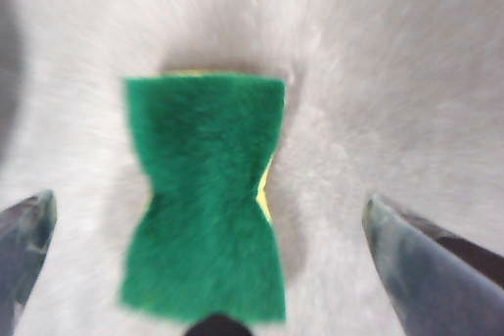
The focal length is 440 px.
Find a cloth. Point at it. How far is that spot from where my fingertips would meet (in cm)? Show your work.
Where the fingertips would meet: at (211, 201), depth ~ 13.4 cm
Cloth: at (205, 197), depth ~ 17.3 cm
Forward = object depth - fingertip depth = 17.3 - 13.4 = 3.9 cm
Right of the fingertips ~ -0.2 cm
Down from the fingertips ~ 0.6 cm
Straight-line distance = sqrt(forward**2 + right**2 + down**2) = sqrt(3.9**2 + (-0.2)**2 + 0.6**2) = 4.0 cm
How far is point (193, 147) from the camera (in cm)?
17.3
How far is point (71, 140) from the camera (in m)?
0.215
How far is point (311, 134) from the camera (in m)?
0.204
